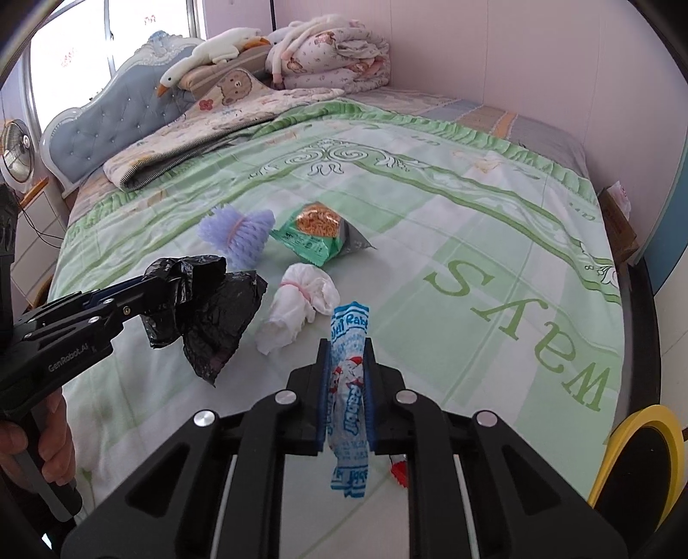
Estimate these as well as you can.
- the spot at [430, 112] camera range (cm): 78.8
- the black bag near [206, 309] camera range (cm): 14.2
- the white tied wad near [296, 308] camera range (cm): 17.6
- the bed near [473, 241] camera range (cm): 26.1
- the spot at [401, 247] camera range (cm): 25.9
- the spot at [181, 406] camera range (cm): 15.2
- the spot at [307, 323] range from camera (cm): 20.3
